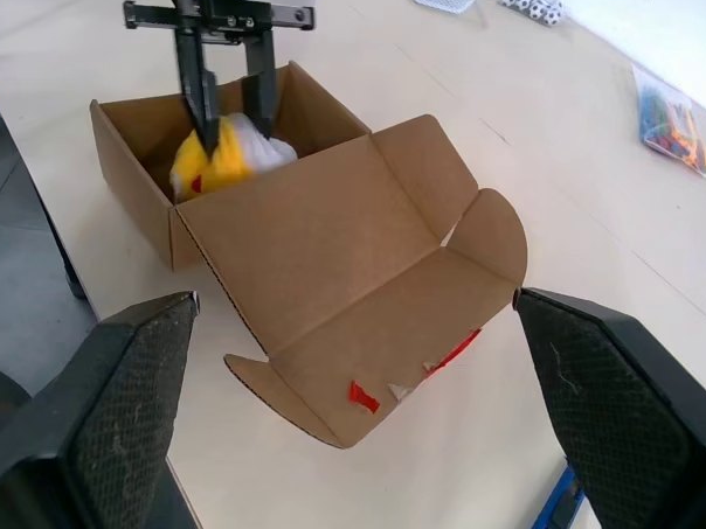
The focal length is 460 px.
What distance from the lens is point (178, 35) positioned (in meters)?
0.24

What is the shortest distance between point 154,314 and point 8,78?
380 mm

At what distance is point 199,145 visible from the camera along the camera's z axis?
0.27m

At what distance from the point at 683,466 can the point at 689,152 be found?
606 mm

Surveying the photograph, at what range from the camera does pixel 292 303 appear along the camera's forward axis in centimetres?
25.3

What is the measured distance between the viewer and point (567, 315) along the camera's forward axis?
0.08 meters

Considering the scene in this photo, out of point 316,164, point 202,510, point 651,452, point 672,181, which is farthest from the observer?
point 672,181

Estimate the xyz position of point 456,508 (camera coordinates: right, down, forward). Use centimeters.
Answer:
(5.1, 12.2, 22.6)

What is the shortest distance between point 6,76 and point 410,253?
1.109 feet

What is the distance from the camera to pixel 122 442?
0.207 feet

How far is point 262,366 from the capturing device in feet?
0.76

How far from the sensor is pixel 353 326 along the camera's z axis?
0.26 metres

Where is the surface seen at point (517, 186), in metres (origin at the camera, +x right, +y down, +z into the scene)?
(0.146, -0.070, 0.411)

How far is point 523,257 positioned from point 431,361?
99mm

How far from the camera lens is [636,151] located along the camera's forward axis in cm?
50.8

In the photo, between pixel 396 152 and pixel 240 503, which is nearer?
pixel 240 503

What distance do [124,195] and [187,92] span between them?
2.98 inches

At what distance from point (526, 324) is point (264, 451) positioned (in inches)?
6.49

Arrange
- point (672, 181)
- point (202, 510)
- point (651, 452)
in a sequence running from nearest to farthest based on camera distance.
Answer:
point (651, 452) → point (202, 510) → point (672, 181)

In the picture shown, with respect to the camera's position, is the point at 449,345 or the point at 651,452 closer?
the point at 651,452

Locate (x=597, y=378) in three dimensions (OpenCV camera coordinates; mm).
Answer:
(39, 18, 72)

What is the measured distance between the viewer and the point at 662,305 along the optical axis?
1.190ft
